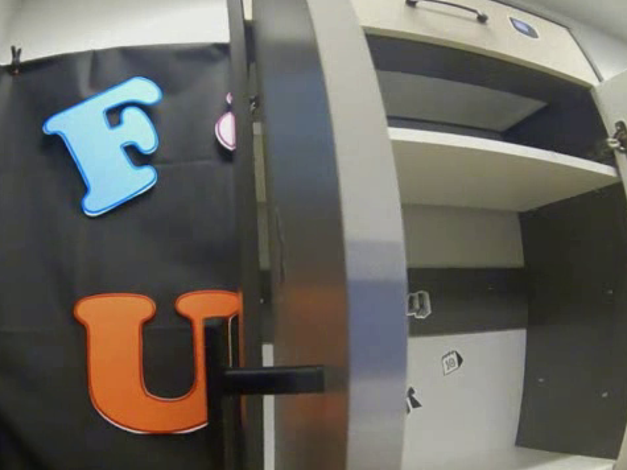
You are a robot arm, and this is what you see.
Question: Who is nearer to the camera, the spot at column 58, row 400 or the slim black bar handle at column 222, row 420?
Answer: slim black bar handle at column 222, row 420

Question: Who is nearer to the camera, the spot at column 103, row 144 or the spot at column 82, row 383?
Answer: spot at column 82, row 383

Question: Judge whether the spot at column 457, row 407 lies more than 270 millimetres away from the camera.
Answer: Yep

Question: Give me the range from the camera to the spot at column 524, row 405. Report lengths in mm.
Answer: 592

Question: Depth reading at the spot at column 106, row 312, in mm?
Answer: 652

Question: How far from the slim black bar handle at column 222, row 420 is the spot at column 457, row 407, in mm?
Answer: 594

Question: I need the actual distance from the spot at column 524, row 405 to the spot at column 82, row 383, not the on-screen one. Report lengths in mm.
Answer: 769

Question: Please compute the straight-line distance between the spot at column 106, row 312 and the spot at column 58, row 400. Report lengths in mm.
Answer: 207

